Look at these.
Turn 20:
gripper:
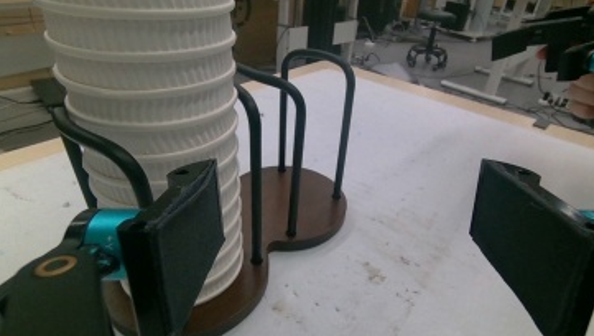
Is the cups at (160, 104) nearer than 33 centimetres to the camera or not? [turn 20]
Yep.

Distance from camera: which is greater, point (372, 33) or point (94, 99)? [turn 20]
Point (372, 33).

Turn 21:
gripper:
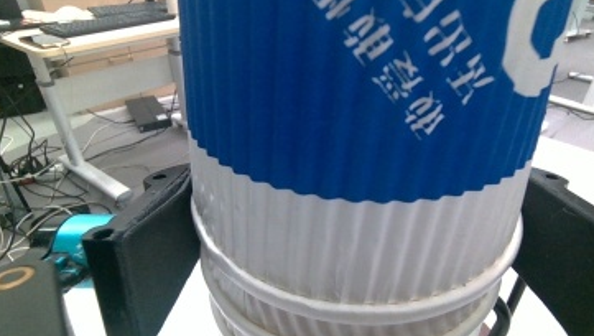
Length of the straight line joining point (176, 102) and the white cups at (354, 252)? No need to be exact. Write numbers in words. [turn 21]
Two hundred forty-five centimetres.

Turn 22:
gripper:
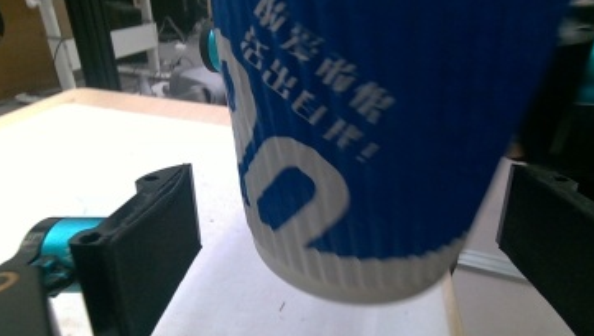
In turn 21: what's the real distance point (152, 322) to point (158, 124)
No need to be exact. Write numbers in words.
Two hundred sixteen centimetres.

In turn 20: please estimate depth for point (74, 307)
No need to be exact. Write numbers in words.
Six centimetres.

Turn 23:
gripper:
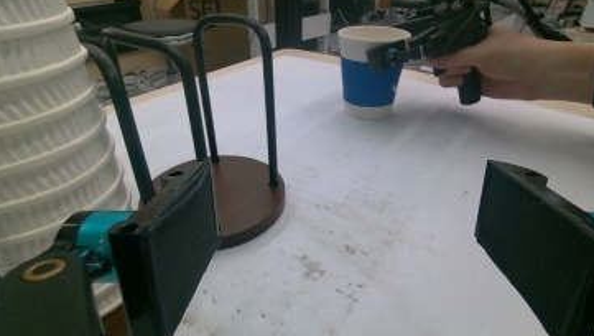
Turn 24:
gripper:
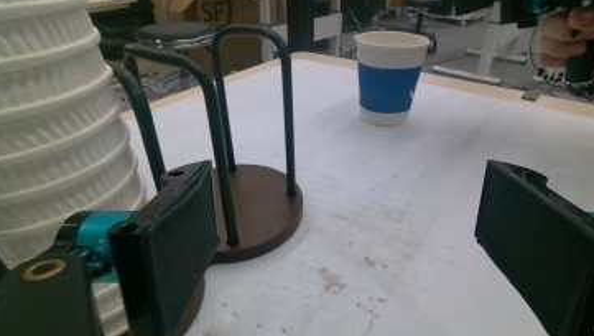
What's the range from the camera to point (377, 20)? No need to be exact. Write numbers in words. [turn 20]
Four hundred eight centimetres.

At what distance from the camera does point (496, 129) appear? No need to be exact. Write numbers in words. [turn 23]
Forty centimetres.

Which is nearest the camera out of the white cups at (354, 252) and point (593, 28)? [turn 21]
The white cups at (354, 252).

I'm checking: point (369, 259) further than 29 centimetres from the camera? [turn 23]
Nope.

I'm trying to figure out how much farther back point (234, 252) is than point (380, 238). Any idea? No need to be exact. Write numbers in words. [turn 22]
Nineteen centimetres.

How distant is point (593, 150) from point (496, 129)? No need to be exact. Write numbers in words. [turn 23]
Ten centimetres.

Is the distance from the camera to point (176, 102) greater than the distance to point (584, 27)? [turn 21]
Nope.

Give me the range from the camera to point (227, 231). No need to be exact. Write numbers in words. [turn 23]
Twenty-four centimetres.

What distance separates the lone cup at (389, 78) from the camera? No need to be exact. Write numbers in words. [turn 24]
Thirty-eight centimetres.

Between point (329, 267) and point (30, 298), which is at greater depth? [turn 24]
Point (329, 267).

